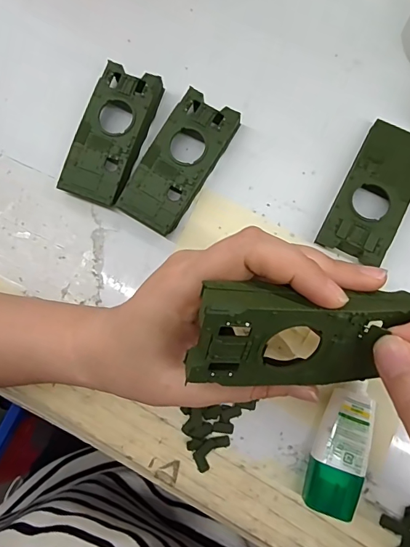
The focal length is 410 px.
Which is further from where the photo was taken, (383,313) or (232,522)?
(232,522)

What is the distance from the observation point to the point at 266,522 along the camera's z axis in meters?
0.270

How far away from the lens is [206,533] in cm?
36.6

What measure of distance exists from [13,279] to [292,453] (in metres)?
0.237

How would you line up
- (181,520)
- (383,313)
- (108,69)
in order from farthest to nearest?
(181,520), (108,69), (383,313)

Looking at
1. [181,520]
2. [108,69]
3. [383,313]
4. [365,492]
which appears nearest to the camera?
[383,313]

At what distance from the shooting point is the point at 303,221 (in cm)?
30.1

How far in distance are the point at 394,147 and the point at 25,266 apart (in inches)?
11.27

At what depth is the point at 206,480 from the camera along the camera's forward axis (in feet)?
0.903

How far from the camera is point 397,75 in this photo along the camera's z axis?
31.3cm

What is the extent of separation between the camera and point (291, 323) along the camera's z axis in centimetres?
16.0

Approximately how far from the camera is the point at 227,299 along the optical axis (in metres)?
0.155

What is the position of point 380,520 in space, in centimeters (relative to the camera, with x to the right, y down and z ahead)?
(11.4, 16.0, 26.4)

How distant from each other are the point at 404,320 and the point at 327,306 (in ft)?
0.124

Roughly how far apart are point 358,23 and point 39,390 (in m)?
0.377

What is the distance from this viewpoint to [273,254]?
155 mm

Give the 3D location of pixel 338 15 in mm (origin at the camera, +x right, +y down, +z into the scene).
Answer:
(110, -211, 332)

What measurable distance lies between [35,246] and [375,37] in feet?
1.029

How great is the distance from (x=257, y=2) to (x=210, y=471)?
368mm

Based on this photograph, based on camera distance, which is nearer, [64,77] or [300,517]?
[300,517]

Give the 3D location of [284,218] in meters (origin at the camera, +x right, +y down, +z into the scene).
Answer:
(0.059, -0.041, 0.303)

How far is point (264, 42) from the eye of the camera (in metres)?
0.332

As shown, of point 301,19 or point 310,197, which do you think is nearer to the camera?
point 310,197
